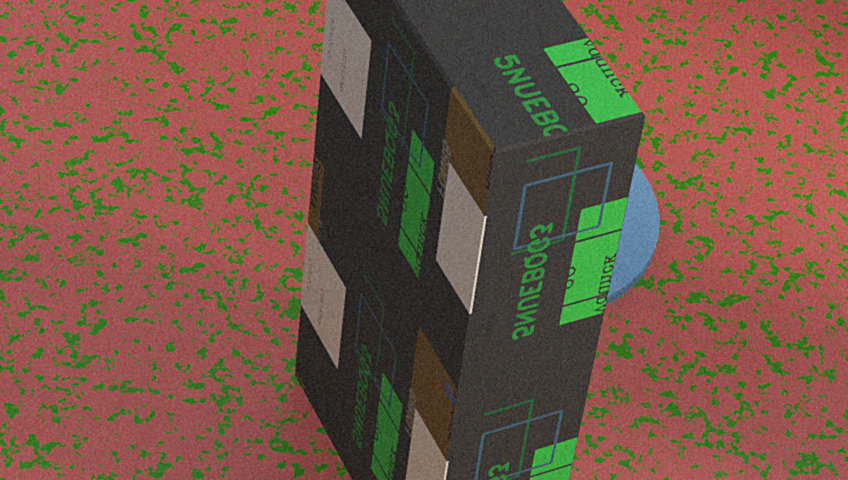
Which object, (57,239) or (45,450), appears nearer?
(45,450)

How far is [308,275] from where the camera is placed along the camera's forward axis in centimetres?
72.4

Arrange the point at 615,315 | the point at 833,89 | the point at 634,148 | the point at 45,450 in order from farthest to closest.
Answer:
the point at 833,89 > the point at 615,315 > the point at 45,450 > the point at 634,148

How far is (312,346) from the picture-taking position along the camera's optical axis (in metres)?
0.736

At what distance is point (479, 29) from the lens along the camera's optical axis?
60.9 cm

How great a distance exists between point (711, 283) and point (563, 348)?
0.546ft

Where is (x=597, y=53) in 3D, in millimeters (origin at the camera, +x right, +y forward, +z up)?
(41, 607, 44)

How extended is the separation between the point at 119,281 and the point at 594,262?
204 millimetres

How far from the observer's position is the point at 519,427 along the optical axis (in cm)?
66.1

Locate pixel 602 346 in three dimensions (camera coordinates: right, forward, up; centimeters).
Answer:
(5.4, 77.9, -3.2)

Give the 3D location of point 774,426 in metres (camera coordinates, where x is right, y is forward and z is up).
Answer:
(0.104, 0.763, -0.055)

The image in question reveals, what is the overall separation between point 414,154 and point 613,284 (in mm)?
180

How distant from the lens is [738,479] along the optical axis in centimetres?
74.7

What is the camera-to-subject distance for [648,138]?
2.774ft

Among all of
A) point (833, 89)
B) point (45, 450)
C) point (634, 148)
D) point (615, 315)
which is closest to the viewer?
point (634, 148)

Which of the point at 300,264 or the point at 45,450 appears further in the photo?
the point at 300,264

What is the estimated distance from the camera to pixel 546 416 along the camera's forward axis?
2.175ft

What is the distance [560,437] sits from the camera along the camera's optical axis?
2.207ft

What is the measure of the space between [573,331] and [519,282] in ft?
0.100

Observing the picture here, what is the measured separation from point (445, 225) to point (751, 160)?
24.8 cm

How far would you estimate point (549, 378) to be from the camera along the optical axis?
0.652m

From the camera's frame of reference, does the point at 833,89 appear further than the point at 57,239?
Yes

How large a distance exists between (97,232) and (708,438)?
197 mm
